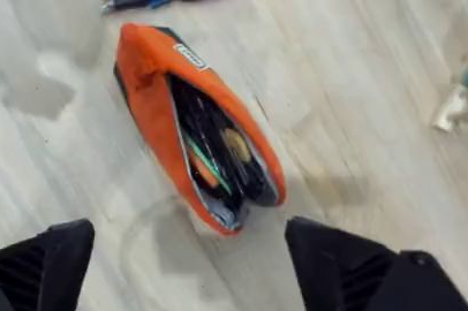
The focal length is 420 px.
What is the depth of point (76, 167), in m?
0.478
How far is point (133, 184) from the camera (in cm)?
47.6
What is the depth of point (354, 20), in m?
0.443
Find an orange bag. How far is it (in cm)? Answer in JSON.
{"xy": [157, 63], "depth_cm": 36.6}
